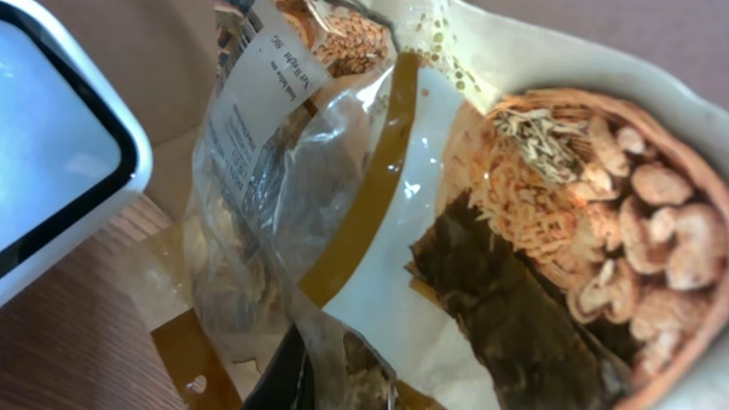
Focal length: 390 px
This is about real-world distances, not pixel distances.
how far is it the spot at 40,399 to the spot at 82,399
Answer: 0.019m
Roughly how much farther back than the spot at 40,399 is the spot at 154,130?
Answer: 0.062m
How far is the spot at 154,130 away from the spot at 178,196?
Answer: 0.051m
Along the viewing direction, how far away is the spot at 82,399?
Answer: 0.193m
